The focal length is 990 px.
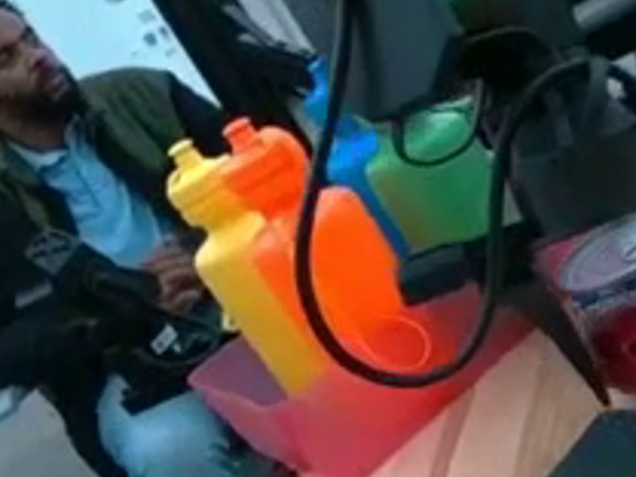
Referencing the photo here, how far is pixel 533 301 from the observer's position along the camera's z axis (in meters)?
0.451

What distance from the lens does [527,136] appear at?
1.345ft

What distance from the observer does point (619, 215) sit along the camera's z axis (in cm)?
40.8

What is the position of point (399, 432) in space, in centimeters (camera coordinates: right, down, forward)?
(4.8, 11.2, 57.4)

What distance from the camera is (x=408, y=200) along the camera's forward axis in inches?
23.74

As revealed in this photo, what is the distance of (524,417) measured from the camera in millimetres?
517

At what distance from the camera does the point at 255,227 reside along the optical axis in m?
0.589

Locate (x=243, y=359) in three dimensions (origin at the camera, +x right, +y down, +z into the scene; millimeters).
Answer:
(-47, 83, 707)

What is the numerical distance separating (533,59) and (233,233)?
0.240 m

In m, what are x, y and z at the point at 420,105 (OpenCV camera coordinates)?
(0.040, -0.051, 0.383)

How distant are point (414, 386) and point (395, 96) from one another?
19.9 cm

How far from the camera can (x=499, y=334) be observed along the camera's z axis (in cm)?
60.3

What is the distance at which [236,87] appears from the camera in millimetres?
795

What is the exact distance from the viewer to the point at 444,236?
60.5 cm
